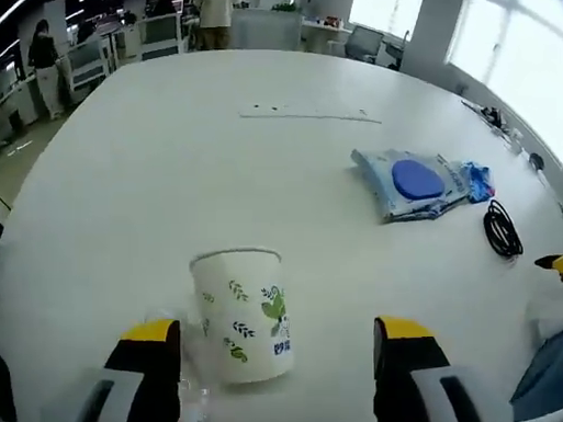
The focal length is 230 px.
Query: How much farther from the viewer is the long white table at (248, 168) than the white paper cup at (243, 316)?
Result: 0.169 m.
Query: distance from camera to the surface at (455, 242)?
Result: 0.255 m.
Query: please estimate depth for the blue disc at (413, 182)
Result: 0.294 m.
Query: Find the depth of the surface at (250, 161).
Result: 0.298 m.
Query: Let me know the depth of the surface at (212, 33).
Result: 1.917 m.
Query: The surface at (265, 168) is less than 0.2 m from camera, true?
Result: No.
